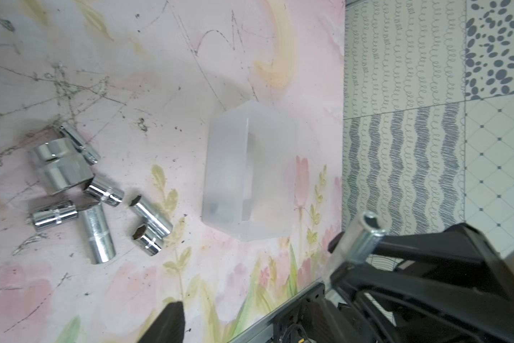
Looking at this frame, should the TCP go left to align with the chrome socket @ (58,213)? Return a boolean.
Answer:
true
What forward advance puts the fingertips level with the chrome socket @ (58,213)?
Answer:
about 88mm
